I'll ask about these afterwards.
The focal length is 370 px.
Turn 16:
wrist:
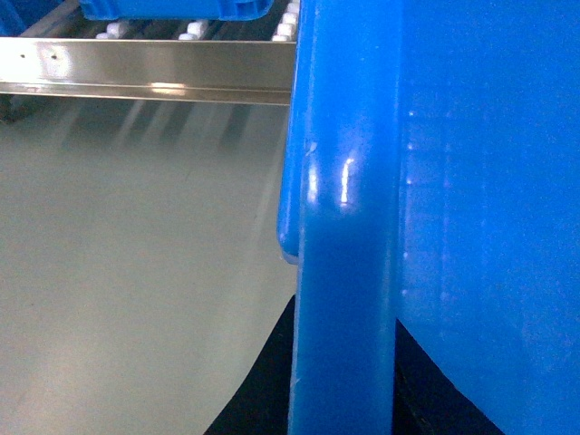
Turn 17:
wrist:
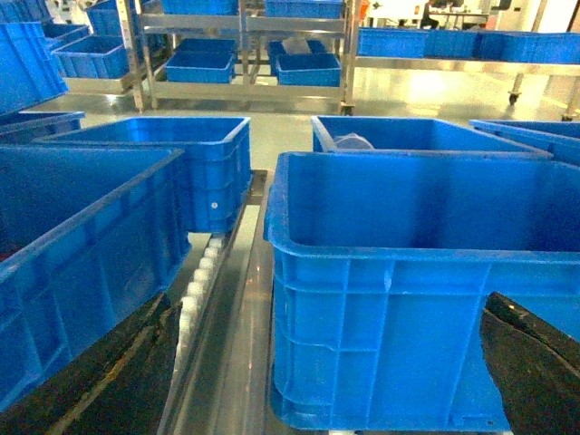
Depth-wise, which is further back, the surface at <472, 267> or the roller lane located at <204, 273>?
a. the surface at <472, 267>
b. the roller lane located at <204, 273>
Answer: b
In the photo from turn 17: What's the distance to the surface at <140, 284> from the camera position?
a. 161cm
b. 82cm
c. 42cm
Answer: c
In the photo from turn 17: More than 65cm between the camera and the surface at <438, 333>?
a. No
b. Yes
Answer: a
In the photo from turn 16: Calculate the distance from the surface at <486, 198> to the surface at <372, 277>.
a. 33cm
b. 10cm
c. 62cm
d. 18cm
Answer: d
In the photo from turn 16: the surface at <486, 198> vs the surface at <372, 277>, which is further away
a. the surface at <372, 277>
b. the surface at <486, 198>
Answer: b
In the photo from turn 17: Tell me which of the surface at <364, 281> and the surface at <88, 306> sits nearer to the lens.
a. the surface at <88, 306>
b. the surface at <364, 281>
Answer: b
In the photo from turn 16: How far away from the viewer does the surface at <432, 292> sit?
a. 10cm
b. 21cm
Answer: b
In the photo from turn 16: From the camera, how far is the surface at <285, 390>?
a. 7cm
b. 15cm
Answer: a
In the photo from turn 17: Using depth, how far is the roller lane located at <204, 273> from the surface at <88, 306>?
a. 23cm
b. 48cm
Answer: a
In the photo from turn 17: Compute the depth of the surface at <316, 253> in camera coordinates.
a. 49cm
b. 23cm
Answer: b
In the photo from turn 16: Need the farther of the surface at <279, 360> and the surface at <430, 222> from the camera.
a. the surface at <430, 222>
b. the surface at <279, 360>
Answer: a
